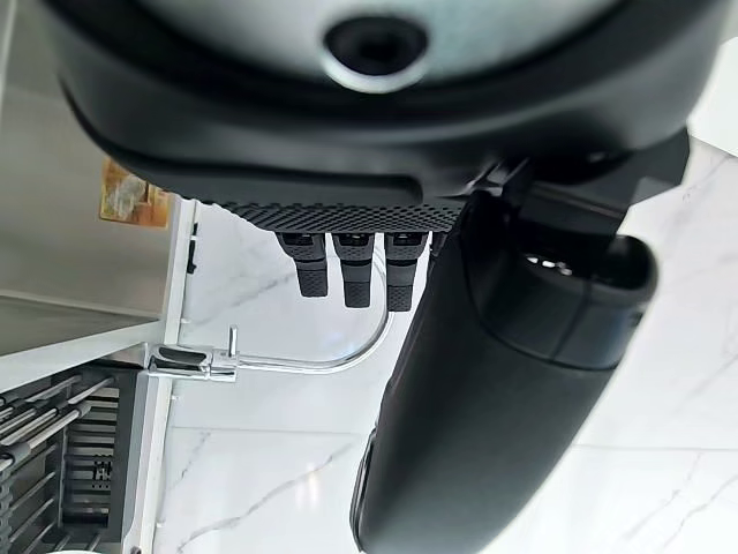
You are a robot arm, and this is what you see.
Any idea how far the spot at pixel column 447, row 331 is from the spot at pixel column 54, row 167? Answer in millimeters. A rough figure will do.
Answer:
541 millimeters
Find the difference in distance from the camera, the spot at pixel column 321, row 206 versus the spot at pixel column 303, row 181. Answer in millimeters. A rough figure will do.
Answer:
26 millimeters
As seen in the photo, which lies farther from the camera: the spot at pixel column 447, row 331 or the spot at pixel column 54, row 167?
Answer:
the spot at pixel column 54, row 167
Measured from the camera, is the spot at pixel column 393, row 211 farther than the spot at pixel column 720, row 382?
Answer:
no
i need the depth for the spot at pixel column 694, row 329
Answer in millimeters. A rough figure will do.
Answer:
727 millimeters
